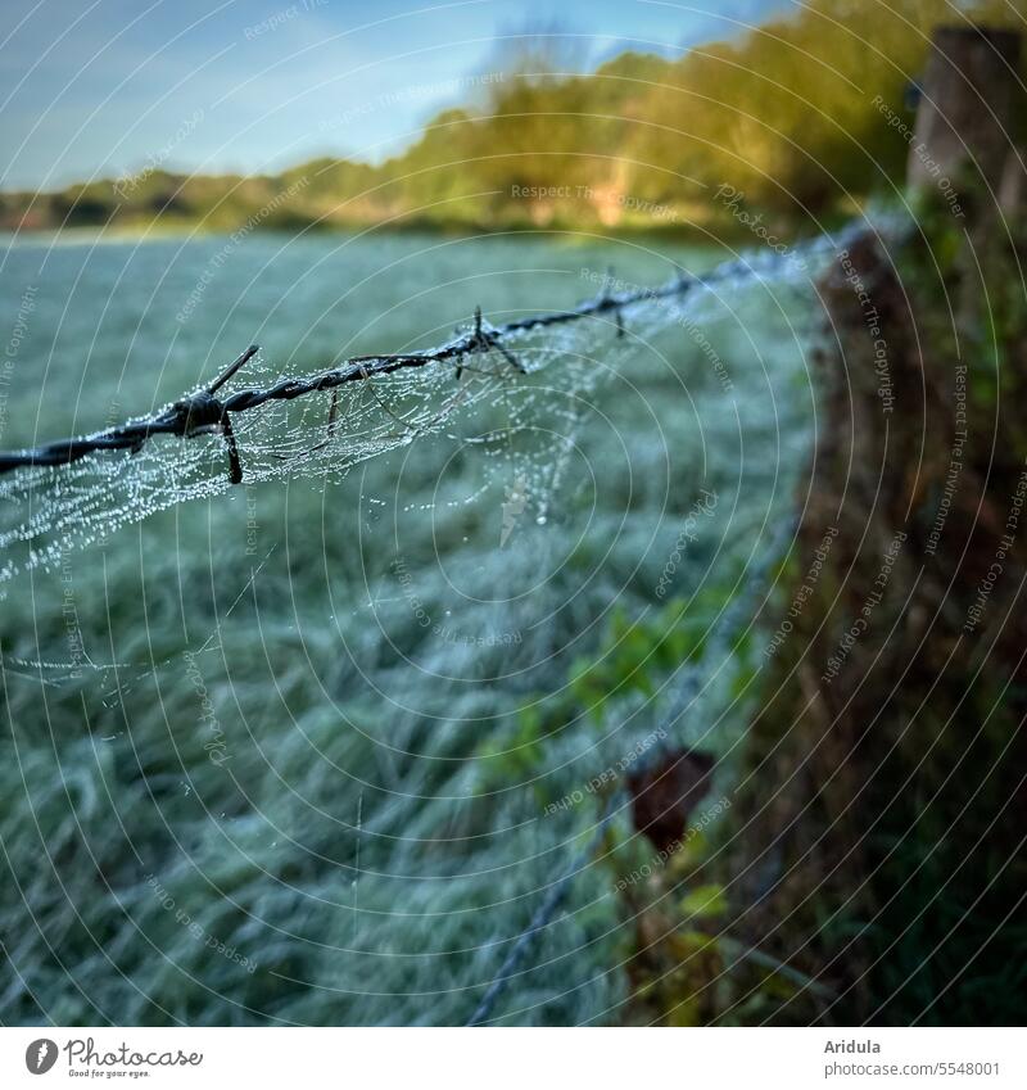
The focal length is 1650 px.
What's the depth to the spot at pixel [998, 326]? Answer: 1.90 meters
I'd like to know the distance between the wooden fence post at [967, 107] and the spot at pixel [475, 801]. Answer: 1.03 meters
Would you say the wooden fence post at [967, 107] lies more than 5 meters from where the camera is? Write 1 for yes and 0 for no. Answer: 0
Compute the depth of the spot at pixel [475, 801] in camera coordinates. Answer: 2.09 meters
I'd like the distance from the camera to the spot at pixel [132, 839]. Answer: 1.93 meters
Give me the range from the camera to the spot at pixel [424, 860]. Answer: 2.03 meters
